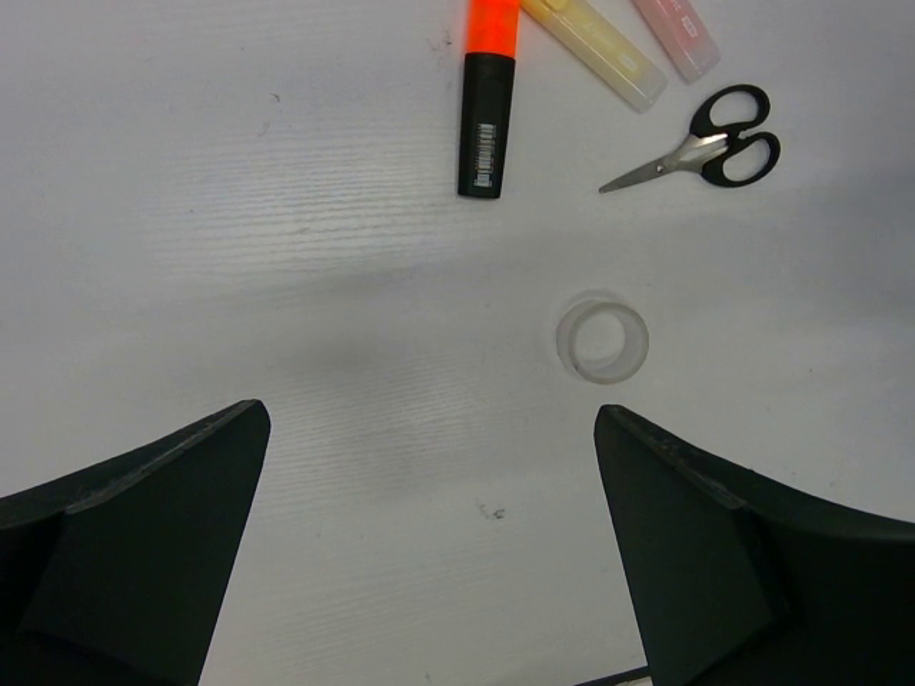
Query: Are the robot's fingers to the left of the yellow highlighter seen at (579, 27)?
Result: yes
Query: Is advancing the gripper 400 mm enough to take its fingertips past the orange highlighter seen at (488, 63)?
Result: yes
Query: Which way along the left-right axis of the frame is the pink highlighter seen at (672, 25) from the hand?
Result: right
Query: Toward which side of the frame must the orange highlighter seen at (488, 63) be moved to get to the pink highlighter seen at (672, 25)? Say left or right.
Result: right
